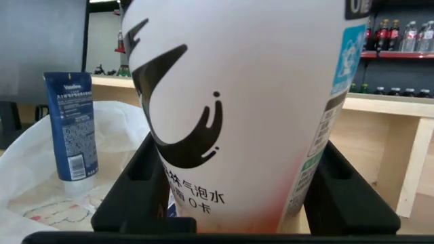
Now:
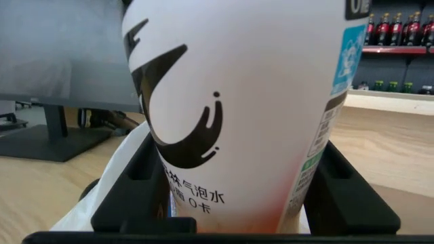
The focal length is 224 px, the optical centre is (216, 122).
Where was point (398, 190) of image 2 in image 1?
hidden
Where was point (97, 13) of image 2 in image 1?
[40, 23]
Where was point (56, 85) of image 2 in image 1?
[6, 84]
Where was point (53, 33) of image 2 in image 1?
[4, 40]
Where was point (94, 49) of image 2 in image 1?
[39, 53]
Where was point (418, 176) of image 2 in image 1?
hidden
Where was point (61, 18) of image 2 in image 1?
[9, 27]
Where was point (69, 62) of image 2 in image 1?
[18, 64]
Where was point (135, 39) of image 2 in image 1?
on the gripper
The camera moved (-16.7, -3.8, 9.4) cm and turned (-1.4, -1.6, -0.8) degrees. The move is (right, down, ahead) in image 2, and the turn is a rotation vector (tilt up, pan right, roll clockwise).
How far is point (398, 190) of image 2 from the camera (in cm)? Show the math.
Same point in image 1: hidden, so can't triangulate
Depth by eye ~ 39.8 cm
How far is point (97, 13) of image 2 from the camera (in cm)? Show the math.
Same point in image 1: (40, 23)
Lens distortion: small
Corrected for the turn = (40, 23) rotated by (1.4, 1.6, 0.8) degrees = (49, 16)
Shift in x = 49 - 97 = -48 px
Pixels from centre = 49 - 216 = -167 px
Depth = (focal length * move right - pixels from centre * move ahead) / shift = (224 * (-16.7) - (-167) * 9.4) / (-48) = (-3740.8 - (-1569.8)) / (-48) = -2171 / (-48) = 45.2 cm
